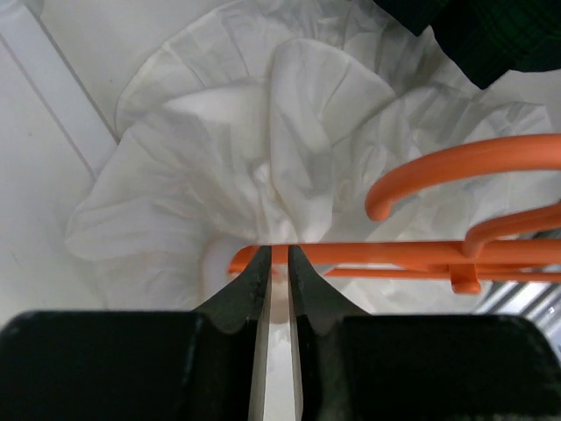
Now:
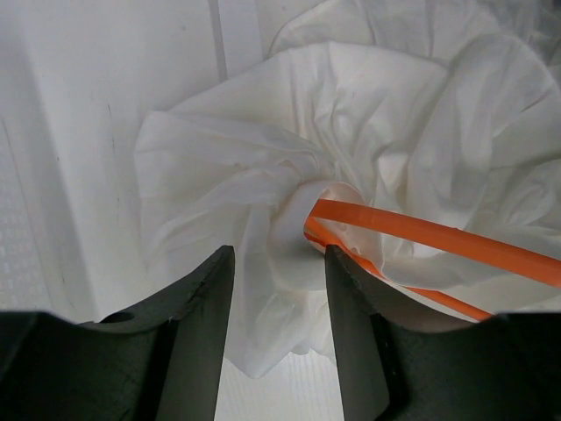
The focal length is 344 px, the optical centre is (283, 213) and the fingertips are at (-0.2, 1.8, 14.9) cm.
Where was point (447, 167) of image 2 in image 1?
[299, 163]
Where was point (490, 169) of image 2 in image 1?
[332, 146]
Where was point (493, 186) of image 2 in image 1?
[340, 158]
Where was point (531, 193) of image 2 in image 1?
[370, 153]
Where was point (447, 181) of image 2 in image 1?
[304, 174]
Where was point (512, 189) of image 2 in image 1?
[354, 155]
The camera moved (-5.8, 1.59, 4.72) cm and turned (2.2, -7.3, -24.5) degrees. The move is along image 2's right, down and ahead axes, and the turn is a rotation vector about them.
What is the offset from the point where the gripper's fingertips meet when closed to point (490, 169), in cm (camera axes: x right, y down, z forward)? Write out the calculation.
In image 1: (332, 146)
Lens distortion: small
Without the rotation = (332, 146) rotated by (-2.2, 7.3, 24.5) degrees = (398, 194)
Parallax in x = 398 - 490 = -92 px
Pixels from centre = 398 - 283 = 115 px
Depth = (focal length × move right - pixels from centre × move ahead) / parallax = (344 × (-5.8) - 115 × 4.72) / (-92) = (-1995.2 - 542.8) / (-92) = -2538 / (-92) = 27.6 cm
Right of the camera ≈ 16.8 cm
Down from the camera ≈ -3.5 cm
From the fingertips = (right, down, depth) - fingertips = (16.8, -3.5, 27.6) - (-0.2, 1.8, 14.9) = (17.0, -5.3, 12.7) cm
Would closing now pinch that exact spot? no
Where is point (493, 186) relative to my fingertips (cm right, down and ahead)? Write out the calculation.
In image 1: (340, 158)
Lens distortion: small
Without the rotation = (340, 158) rotated by (-2.2, 7.3, 24.5) degrees = (400, 208)
Parallax in x = 400 - 493 = -93 px
Pixels from centre = 400 - 283 = 117 px
Depth = (focal length × move right - pixels from centre × move ahead) / parallax = (344 × (-5.8) - 117 × 4.72) / (-93) = (-1995.2 - 552.24) / (-93) = -2547.44 / (-93) = 27.4 cm
Right of the camera ≈ 16.9 cm
Down from the camera ≈ -2.2 cm
From the fingertips = (right, down, depth) - fingertips = (16.9, -2.2, 27.4) - (-0.2, 1.8, 14.9) = (17.1, -4.0, 12.5) cm
Would closing now pinch that exact spot? no
